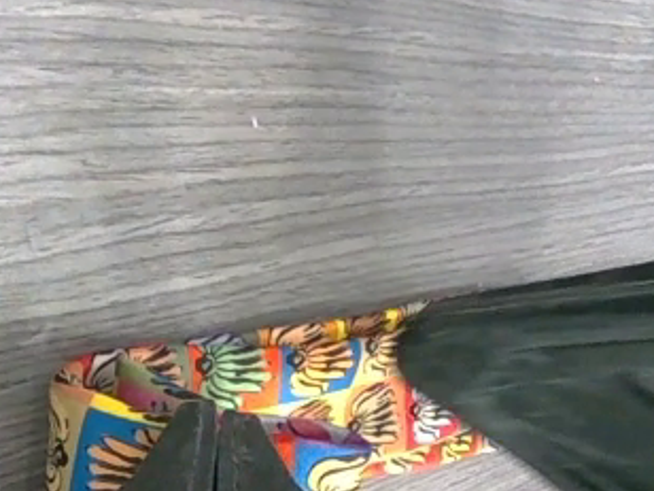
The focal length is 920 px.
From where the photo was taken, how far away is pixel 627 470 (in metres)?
0.154

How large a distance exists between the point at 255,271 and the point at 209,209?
19mm

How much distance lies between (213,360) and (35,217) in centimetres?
4.6

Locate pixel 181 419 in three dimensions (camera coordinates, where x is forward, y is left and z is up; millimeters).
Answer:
(132, 21, -26)

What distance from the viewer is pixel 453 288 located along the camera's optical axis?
25.0 cm

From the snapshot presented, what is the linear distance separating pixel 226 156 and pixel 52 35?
45 millimetres

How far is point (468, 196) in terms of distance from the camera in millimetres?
250

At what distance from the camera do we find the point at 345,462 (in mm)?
191

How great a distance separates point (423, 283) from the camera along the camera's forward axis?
24.0 cm

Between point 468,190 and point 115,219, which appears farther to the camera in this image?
point 468,190

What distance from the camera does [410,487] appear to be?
0.813 ft

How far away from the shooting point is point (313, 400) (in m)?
0.196

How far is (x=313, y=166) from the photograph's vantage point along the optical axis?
20.4cm

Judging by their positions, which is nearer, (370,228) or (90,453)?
(90,453)

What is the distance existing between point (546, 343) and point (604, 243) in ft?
0.574

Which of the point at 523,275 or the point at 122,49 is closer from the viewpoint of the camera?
the point at 122,49

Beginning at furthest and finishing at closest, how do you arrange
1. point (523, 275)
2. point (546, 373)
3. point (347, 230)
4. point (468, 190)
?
point (523, 275)
point (468, 190)
point (347, 230)
point (546, 373)

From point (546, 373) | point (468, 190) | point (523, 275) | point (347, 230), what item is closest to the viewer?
point (546, 373)

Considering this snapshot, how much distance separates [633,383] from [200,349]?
0.258 ft

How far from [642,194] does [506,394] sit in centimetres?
19.6

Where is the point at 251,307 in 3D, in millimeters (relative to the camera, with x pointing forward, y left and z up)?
(196, 16, -13)

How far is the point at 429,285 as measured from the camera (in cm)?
24.2

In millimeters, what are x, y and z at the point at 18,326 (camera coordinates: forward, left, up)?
(154, 54, -14)
